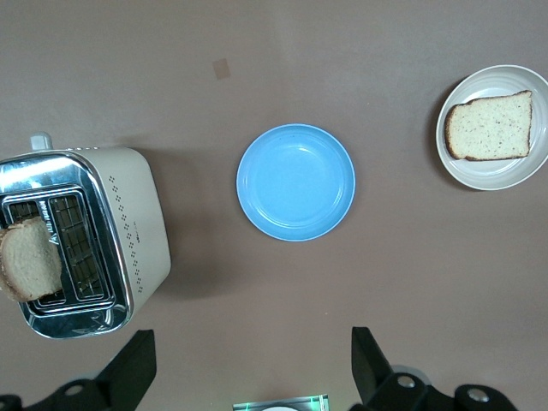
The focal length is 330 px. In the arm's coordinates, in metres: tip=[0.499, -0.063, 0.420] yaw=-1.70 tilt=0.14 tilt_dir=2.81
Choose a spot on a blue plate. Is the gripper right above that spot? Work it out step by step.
Blue plate: at (295, 180)
Where the gripper would land: (277, 191)
Gap right in the picture ~ 0.032 m
Gap up in the picture ~ 0.018 m
Picture right, in the arm's axes = (cos(yaw), sin(yaw)) = (cos(-1.70), sin(-1.70)) = (-0.129, -0.992)
Picture up, in the arm's axes = (-sin(yaw), cos(yaw)) = (0.992, -0.129)
Move = gap right * picture right + gap up * picture up = 0.032 * (-0.129, -0.992) + 0.018 * (0.992, -0.129) = (0.014, -0.034) m
New position = tip + move = (0.499, -0.063) + (0.014, -0.034) = (0.513, -0.097) m
Distance to move = sqrt(0.014**2 + (-0.034)**2) = 0.037 m
Lined up (within 0.02 m)? 0.037 >= 0.02, so no
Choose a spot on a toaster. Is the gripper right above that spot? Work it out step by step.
Toaster: at (94, 196)
Where the gripper would land: (277, 191)
Gap right in the picture ~ -0.221 m
Gap up in the picture ~ 0.025 m
Picture right, in the arm's axes = (cos(yaw), sin(yaw)) = (cos(-1.70), sin(-1.70)) = (-0.129, -0.992)
Picture up, in the arm's axes = (-sin(yaw), cos(yaw)) = (0.992, -0.129)
Move = gap right * picture right + gap up * picture up = -0.221 * (-0.129, -0.992) + 0.025 * (0.992, -0.129) = (0.053, 0.216) m
New position = tip + move = (0.499, -0.063) + (0.053, 0.216) = (0.552, 0.153) m
Distance to move = sqrt(0.053**2 + 0.216**2) = 0.222 m
Lined up (within 0.02 m)? 0.222 >= 0.02, so no
